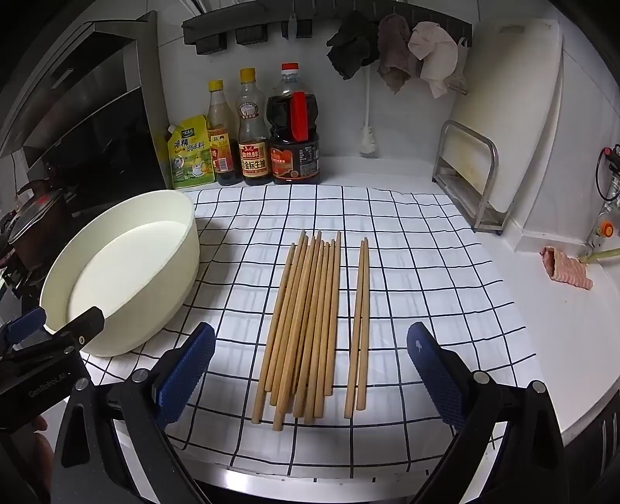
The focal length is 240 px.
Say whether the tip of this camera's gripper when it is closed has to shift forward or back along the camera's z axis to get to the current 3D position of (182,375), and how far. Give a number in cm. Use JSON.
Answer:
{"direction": "back", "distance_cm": 5.5}

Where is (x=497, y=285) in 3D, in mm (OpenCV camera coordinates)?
(248, 28, 246)

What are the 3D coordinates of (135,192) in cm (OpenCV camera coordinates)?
(-47.7, -19.6, 49.4)

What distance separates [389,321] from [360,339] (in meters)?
0.040

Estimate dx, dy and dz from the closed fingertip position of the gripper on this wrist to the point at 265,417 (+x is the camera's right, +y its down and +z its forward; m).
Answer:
(-0.040, 0.095, 0.043)

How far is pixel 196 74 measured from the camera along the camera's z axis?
0.366m

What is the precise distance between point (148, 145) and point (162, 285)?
430mm

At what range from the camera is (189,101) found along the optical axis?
16.30 inches

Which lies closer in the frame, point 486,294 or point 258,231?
point 486,294

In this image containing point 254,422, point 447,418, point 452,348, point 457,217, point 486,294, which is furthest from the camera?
point 457,217

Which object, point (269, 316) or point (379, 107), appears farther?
point (379, 107)

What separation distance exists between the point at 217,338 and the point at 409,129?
0.544m

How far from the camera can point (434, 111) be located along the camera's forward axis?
0.403 m

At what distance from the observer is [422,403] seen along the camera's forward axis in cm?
17.2

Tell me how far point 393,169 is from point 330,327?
43.3cm

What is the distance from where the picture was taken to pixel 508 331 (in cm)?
20.1

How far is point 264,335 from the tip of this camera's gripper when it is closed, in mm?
121

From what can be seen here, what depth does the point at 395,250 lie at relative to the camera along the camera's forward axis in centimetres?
32.3

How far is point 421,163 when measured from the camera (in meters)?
0.495

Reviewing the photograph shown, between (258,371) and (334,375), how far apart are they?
0.235 feet

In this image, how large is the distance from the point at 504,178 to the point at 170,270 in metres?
0.467

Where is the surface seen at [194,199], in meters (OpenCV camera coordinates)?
(-0.234, -0.129, 0.424)

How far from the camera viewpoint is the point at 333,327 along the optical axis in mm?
238

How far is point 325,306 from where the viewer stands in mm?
256

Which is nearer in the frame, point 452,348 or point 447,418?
point 447,418

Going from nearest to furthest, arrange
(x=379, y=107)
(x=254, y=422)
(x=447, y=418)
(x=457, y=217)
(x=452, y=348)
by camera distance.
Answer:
(x=447, y=418), (x=254, y=422), (x=452, y=348), (x=457, y=217), (x=379, y=107)

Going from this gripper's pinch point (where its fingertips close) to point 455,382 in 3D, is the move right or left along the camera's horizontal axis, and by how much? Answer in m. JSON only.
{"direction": "right", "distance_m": 0.046}
